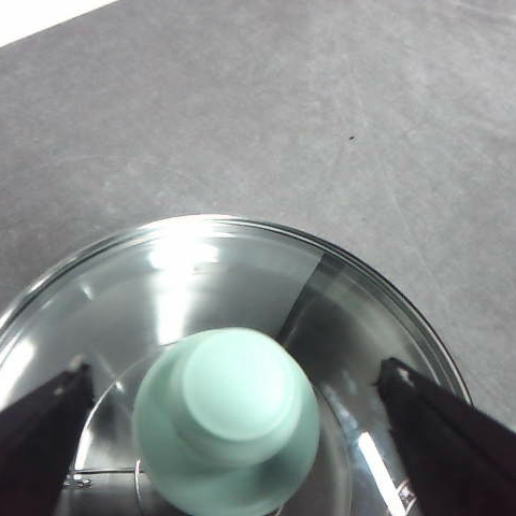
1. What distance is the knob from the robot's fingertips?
Looks like 1.6cm.
